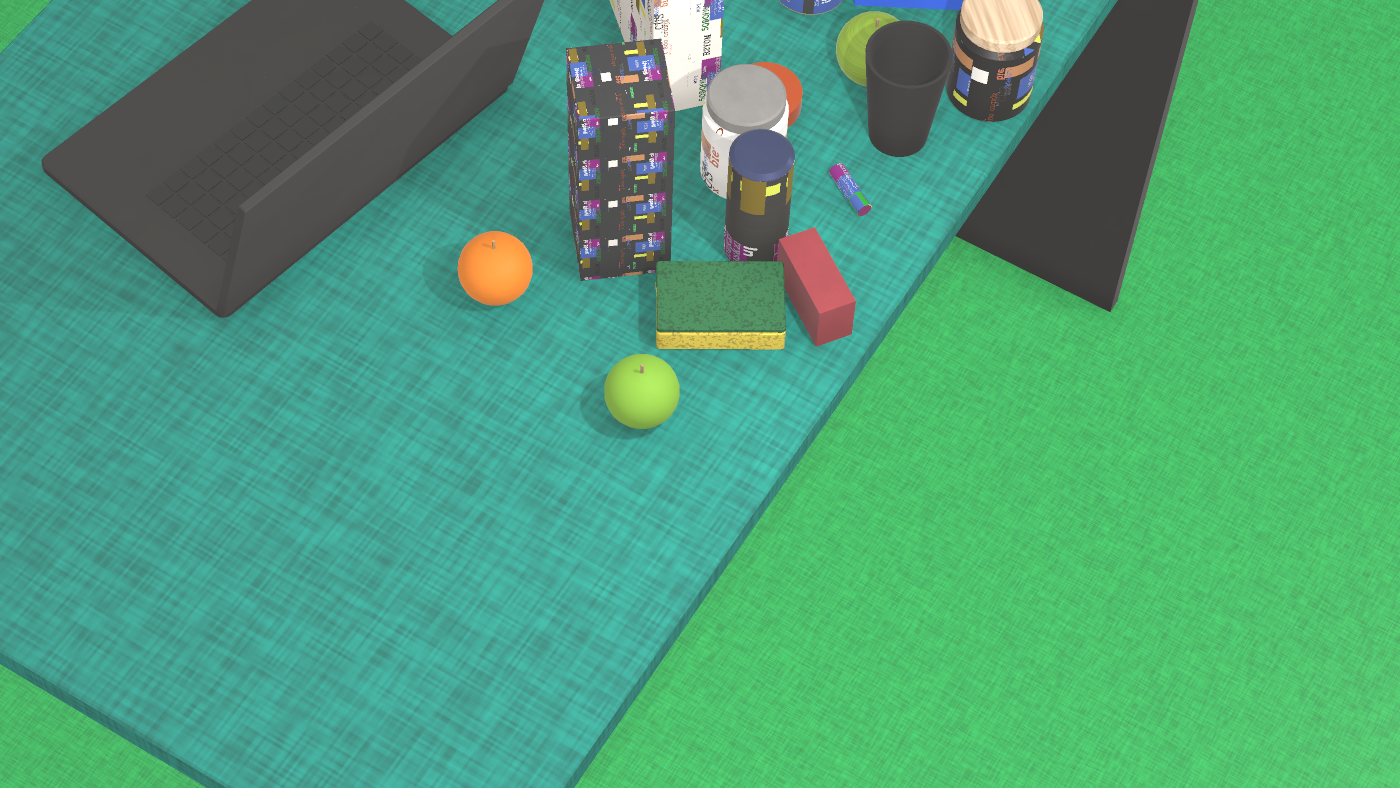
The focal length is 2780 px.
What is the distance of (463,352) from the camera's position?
7.499 feet

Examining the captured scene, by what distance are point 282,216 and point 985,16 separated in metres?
0.619

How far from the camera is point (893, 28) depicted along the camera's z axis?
2350 millimetres

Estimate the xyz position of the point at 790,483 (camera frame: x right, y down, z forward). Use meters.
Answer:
(0.103, 0.102, 3.168)

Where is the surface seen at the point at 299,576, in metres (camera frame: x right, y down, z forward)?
(-0.312, 0.142, 2.169)

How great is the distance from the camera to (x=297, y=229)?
225.3cm

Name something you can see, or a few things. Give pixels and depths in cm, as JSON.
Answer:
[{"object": "can", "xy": [758, 195], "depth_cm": 224.2}, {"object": "box", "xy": [620, 157], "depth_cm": 219.2}]

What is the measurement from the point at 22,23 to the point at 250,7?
1140 millimetres

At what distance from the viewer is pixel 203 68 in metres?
2.423

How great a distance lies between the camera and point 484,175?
2.384 m

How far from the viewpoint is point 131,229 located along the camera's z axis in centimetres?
232.9

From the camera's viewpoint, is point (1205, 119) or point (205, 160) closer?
point (205, 160)

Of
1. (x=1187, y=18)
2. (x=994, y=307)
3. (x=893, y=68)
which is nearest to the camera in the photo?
(x=893, y=68)

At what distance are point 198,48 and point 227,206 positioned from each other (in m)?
0.176

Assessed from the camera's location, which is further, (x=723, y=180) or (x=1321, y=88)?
(x=1321, y=88)

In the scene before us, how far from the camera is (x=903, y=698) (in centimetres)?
302.5

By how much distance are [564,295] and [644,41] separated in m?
0.245

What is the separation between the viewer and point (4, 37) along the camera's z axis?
3.488 metres
